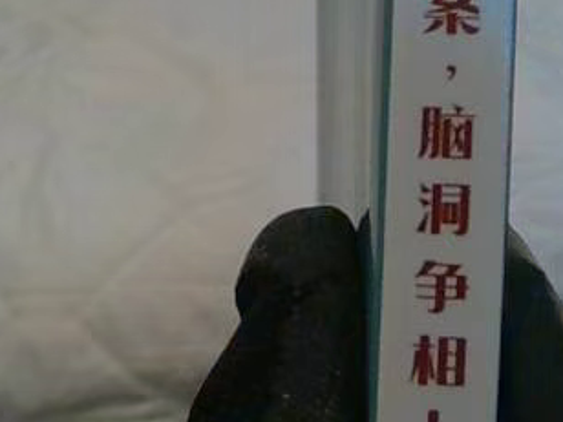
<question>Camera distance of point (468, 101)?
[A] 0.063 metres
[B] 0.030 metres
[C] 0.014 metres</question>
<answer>[A] 0.063 metres</answer>
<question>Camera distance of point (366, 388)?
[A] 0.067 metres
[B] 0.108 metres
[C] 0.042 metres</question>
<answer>[A] 0.067 metres</answer>
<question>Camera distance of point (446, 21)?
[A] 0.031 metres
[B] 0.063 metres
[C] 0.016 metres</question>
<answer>[B] 0.063 metres</answer>
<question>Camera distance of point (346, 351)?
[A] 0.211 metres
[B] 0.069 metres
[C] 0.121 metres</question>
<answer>[B] 0.069 metres</answer>
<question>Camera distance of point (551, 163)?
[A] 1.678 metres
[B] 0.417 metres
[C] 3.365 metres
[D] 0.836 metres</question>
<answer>[B] 0.417 metres</answer>
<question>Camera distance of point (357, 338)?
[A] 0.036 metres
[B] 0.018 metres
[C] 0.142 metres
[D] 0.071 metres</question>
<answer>[D] 0.071 metres</answer>
